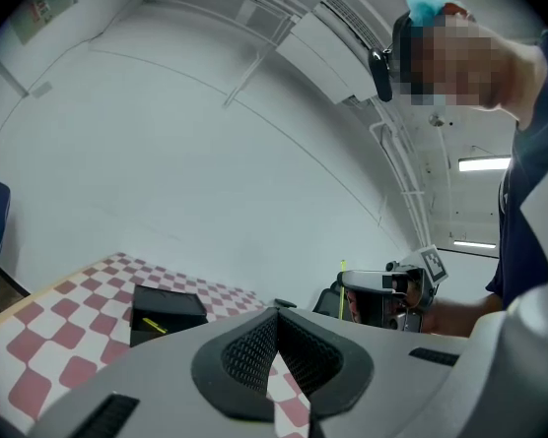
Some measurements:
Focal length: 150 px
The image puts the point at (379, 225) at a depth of 2.18m.
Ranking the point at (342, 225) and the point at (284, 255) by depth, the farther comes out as the point at (342, 225).
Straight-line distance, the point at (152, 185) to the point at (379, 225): 2.92m.
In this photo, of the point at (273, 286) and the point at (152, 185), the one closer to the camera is the point at (152, 185).
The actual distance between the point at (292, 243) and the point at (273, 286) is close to 0.42m.
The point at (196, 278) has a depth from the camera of 0.91m.
